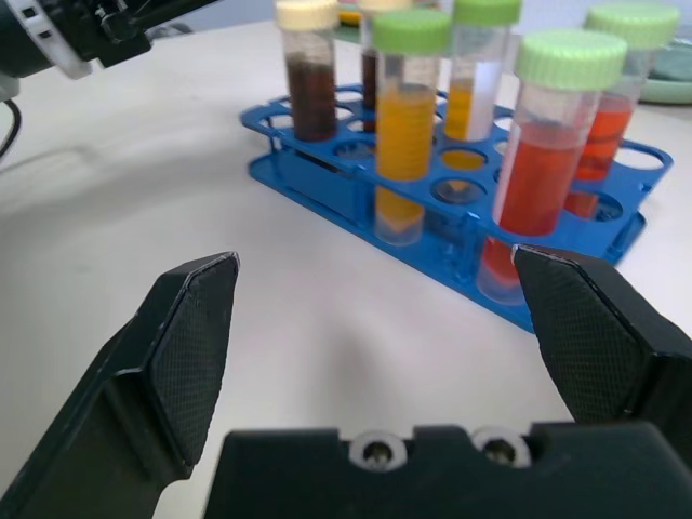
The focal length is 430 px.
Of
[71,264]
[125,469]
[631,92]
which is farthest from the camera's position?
[71,264]

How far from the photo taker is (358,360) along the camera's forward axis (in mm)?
186

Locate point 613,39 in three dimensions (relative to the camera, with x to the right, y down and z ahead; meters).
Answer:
(0.090, -0.072, 0.139)

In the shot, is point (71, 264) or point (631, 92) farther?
point (71, 264)

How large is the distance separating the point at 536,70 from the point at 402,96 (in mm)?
68

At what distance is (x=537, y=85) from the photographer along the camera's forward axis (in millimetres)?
143

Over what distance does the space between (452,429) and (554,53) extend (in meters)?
0.132

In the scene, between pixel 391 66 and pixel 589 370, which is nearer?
pixel 589 370

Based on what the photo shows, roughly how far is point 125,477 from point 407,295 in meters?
0.170

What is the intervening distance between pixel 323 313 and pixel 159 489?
142 millimetres

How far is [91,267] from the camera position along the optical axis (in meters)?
0.242

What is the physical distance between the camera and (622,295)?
70mm

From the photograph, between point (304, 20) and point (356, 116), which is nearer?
point (304, 20)

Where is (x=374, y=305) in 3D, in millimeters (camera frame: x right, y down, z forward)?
(17, 23, 212)

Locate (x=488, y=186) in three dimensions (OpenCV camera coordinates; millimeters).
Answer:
(73, -36, 212)

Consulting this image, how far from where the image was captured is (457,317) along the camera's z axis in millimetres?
204

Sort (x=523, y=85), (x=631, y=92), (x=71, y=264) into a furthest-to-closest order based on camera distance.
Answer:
(x=71, y=264) > (x=631, y=92) > (x=523, y=85)

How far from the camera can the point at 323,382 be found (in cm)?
17.8

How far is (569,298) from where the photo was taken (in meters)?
0.079

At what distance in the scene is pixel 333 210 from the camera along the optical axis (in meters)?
0.265

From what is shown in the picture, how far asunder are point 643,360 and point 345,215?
0.208 m

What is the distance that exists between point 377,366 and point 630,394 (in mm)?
126

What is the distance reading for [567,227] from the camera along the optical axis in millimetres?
184
